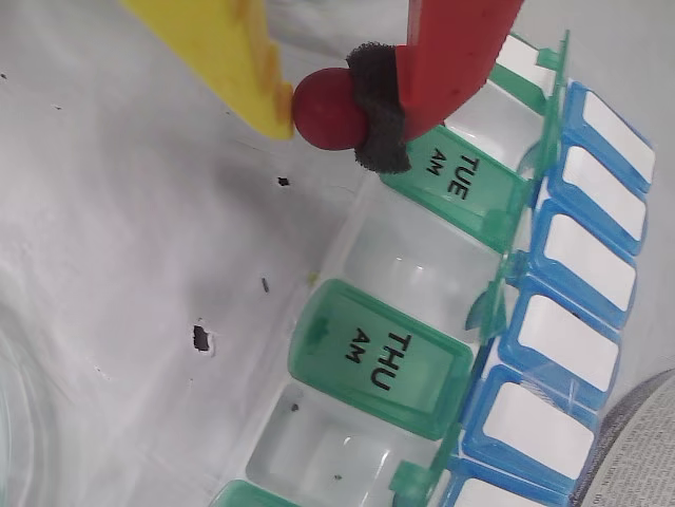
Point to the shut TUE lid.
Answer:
(454, 174)

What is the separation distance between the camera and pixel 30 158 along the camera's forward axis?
0.139 meters
